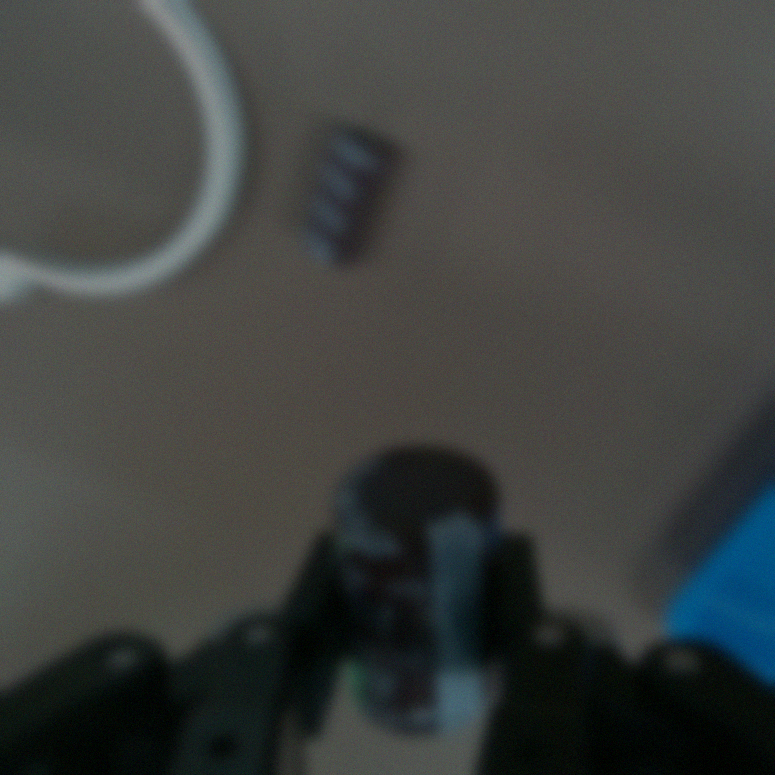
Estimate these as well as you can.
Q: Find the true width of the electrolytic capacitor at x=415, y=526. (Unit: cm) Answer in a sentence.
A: From the image, the width of the electrolytic capacitor at x=415, y=526 is estimated at 2.4 cm.
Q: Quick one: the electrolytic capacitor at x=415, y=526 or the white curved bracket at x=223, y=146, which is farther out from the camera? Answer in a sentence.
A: For the white curved bracket at x=223, y=146 versus the electrolytic capacitor at x=415, y=526, the deeper object is the white curved bracket.
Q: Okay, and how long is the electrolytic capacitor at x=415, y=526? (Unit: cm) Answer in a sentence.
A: The estimate for the length of the electrolytic capacitor at x=415, y=526 is 5.1 cm.
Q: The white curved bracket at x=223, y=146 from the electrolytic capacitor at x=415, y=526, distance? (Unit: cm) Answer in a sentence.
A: Going straight from the white curved bracket at x=223, y=146 to the electrolytic capacitor at x=415, y=526 covers 26.6 cm.
